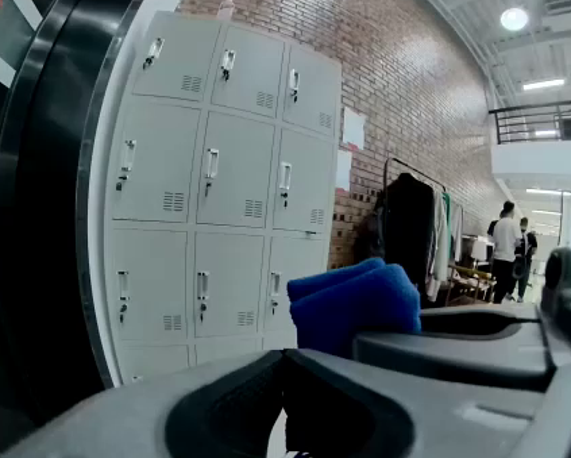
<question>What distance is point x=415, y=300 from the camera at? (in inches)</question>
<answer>About 3.8in.</answer>
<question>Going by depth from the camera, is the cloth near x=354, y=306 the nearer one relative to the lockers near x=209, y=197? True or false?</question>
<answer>True.</answer>
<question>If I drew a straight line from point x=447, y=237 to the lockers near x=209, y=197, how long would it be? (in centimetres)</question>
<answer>That's roughly 153.5cm.</answer>
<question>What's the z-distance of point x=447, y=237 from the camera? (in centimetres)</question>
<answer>124.4cm or so.</answer>
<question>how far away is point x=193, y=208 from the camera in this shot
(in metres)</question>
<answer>About 0.688m.</answer>
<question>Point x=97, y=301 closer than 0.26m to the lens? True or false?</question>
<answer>False.</answer>
